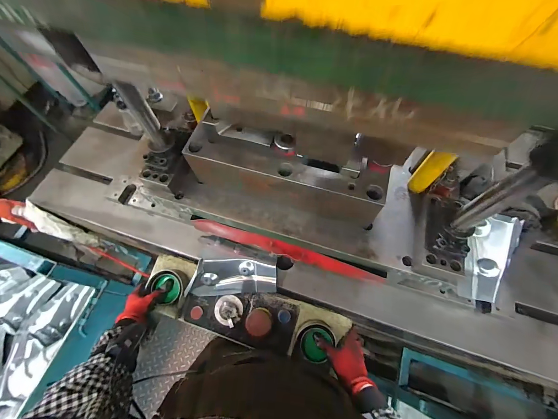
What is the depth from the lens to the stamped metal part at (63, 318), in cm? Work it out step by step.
Edge pixels: (87, 286), (35, 338)
Actual size across the line of sight ≈ 27.8 cm
Size in pixels = √((87 − 35)² + (338 − 286)²) = 74 px
Focal length ≈ 260 px
Distance from the camera = focal length × actual size ÷ size in pixels = 260 × 27.8 ÷ 74 = 97.7 cm
